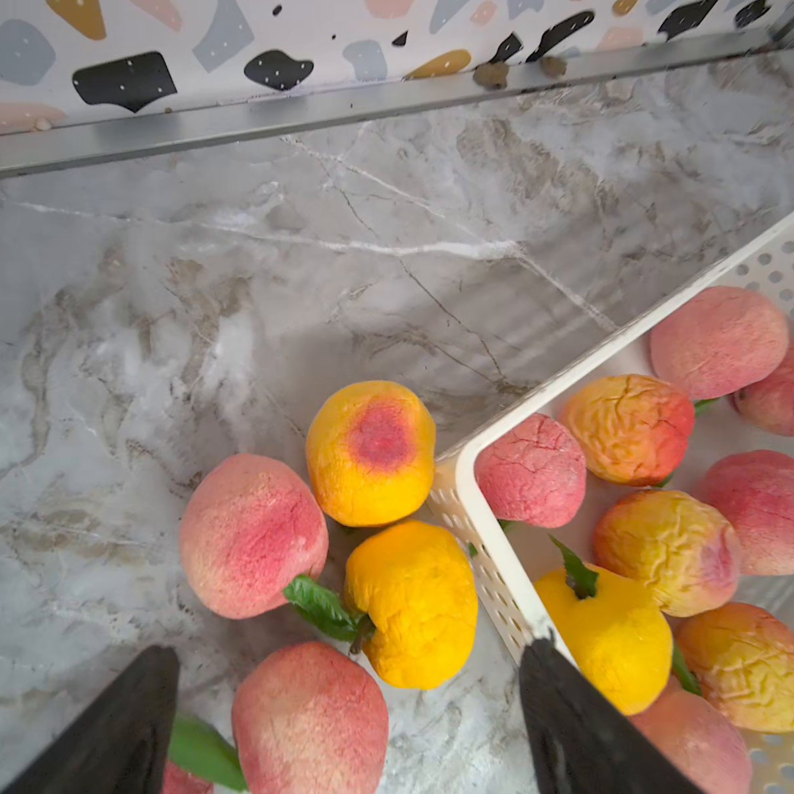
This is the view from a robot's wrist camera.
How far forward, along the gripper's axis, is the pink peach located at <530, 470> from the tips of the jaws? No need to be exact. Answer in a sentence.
The gripper's remaining advance to be level with the pink peach located at <530, 470> is 13 centimeters.

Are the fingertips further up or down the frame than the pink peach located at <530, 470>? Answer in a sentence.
The fingertips are further down in the frame.

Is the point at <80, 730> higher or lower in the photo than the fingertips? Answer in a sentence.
The point at <80, 730> is lower in the photo.

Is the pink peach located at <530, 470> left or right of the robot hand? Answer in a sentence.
Relative to the gripper, the pink peach located at <530, 470> is on the right.

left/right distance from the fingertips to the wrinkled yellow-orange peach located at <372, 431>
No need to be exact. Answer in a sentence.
Centering the tool tip on the wrinkled yellow-orange peach located at <372, 431> calls for a sideways translation of 1 centimeter right.

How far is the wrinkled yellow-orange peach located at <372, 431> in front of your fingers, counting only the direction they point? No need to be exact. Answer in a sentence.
Ignoring sideways offset, the wrinkled yellow-orange peach located at <372, 431> is ahead of the fingertips along the tool axis by 12 centimeters.

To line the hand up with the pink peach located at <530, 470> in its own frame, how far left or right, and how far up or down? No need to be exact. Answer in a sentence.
The alignment correction needed for the pink peach located at <530, 470> in the gripper's own frame is 10 centimeters right and 4 centimeters down.

